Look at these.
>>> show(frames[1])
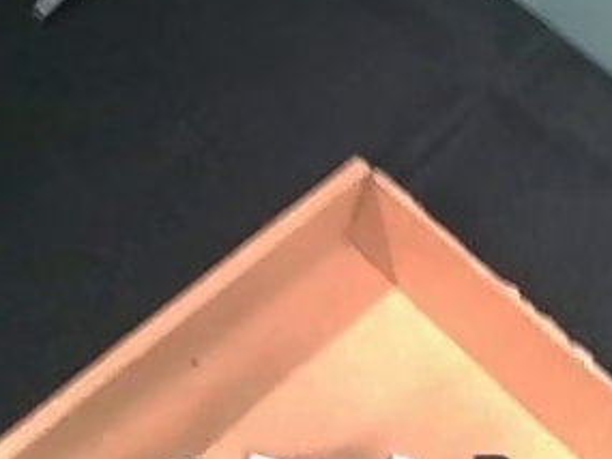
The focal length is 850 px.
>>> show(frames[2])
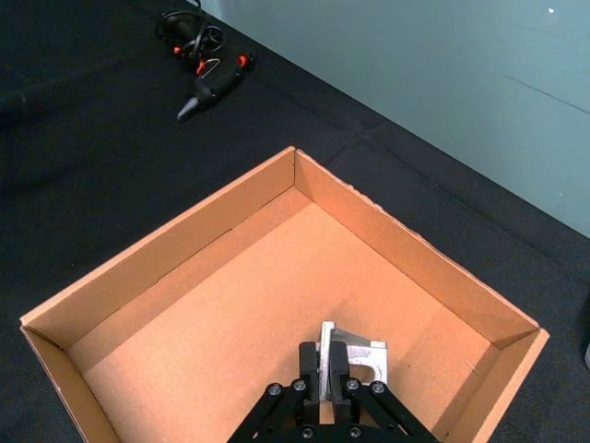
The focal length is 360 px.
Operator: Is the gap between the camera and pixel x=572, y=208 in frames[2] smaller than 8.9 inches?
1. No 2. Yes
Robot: 1.
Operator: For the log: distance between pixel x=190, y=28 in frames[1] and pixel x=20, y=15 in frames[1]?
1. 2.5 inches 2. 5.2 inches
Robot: 1.
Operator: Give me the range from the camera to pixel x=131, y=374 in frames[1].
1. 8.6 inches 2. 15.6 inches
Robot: 1.
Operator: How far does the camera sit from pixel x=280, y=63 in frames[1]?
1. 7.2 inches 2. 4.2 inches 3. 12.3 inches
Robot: 3.
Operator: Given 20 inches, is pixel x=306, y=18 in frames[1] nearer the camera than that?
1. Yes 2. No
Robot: 1.
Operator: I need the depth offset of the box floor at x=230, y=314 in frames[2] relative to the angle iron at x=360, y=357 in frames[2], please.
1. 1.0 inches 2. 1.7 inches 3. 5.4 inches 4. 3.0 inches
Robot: 4.
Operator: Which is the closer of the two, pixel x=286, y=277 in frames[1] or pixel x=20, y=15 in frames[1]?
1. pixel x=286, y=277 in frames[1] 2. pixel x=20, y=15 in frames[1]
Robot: 1.
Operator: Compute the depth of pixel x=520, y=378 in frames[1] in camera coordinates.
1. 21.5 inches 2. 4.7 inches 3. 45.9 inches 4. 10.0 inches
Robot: 4.
